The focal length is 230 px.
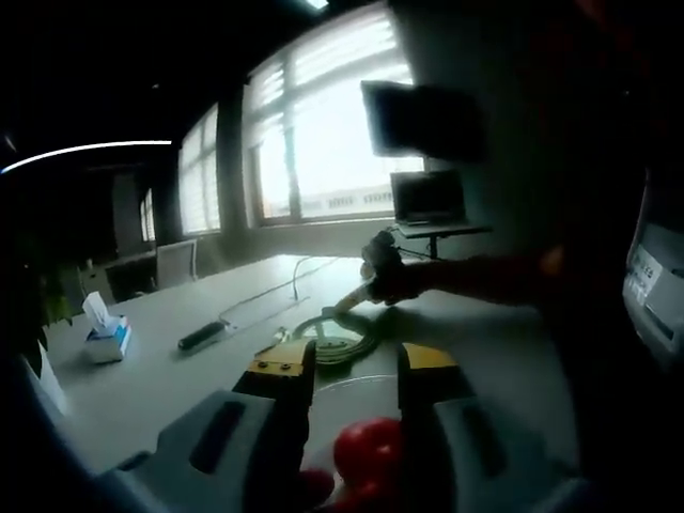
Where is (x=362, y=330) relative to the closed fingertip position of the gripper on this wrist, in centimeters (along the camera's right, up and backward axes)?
(2.9, -10.3, -27.5)

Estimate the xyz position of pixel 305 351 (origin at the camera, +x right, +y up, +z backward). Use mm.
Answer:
(-22, -52, -104)

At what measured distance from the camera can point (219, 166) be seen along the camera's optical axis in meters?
2.326

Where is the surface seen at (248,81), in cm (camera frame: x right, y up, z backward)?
(-118.1, 195.8, -195.5)

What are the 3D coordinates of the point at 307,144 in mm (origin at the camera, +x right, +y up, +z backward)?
(-341, 849, -1722)

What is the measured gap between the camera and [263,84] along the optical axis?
6.045ft

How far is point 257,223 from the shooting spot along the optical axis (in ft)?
7.289

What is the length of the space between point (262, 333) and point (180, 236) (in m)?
4.392

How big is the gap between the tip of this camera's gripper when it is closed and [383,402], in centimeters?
17.1

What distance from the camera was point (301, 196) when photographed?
1856 mm

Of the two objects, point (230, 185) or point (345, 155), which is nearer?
point (345, 155)

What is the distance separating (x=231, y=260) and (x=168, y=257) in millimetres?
1197

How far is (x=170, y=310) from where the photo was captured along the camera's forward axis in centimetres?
50.6

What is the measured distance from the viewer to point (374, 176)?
4.908ft

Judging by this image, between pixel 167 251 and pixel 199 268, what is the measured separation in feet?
1.349

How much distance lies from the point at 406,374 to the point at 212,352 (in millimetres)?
396

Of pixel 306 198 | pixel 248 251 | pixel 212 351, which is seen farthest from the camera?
pixel 248 251

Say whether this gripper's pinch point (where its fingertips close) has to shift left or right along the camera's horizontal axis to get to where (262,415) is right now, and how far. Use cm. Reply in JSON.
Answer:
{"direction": "left", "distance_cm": 2.6}

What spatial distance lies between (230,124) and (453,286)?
9.214 feet

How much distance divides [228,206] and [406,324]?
97.84 inches

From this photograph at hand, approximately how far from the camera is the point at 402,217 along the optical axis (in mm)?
1013

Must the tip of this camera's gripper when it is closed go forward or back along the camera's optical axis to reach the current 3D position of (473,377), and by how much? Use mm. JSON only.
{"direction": "forward", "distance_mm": 105}

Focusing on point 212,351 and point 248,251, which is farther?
point 248,251

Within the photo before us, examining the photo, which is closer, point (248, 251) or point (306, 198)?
point (306, 198)

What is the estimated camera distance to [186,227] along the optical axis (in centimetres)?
334.8

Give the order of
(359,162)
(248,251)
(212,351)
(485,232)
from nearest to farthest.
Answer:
(212,351)
(485,232)
(359,162)
(248,251)

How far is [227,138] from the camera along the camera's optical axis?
218.6 cm
